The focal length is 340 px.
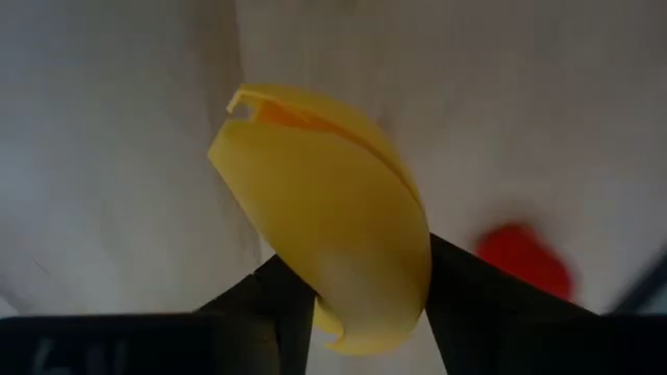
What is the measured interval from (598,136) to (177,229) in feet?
0.576

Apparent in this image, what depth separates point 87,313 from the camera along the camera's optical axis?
189 millimetres

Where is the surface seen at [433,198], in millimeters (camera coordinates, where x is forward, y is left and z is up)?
(142, -41, -3)

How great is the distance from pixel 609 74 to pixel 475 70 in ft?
0.149

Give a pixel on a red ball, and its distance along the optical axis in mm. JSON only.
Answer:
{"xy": [524, 260], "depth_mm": 135}

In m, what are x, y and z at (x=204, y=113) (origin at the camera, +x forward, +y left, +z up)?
(0.117, 0.045, 0.027)

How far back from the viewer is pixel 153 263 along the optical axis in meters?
0.164

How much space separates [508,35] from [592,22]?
0.025 metres

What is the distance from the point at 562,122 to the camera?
0.121 m

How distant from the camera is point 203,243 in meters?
0.156

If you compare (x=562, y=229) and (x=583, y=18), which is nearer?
(x=583, y=18)

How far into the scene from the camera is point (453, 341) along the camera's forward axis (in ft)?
0.259

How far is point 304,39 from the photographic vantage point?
103 mm

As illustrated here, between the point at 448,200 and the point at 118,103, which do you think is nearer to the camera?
the point at 118,103

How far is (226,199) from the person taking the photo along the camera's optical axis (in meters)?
0.140

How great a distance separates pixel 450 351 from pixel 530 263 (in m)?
0.074

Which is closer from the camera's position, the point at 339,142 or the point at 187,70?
the point at 339,142

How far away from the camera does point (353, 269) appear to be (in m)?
0.073
